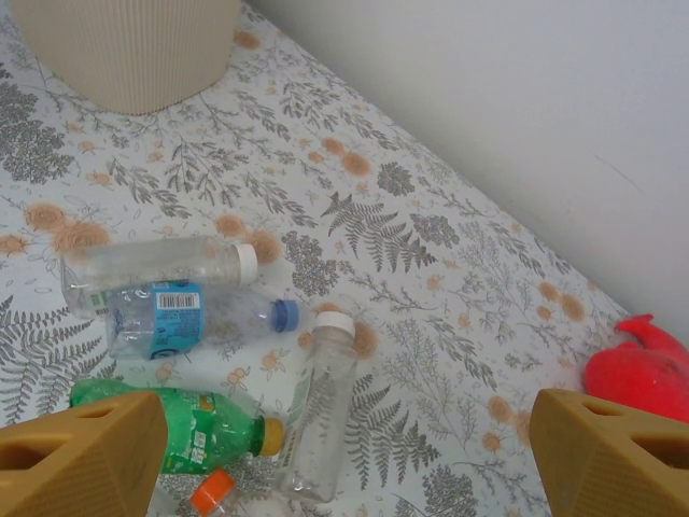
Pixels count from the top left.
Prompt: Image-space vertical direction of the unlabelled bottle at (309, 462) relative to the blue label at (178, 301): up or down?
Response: Down

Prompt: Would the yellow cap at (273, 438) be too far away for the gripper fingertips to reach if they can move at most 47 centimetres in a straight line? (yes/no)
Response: No

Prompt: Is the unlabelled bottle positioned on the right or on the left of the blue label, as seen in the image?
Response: Right

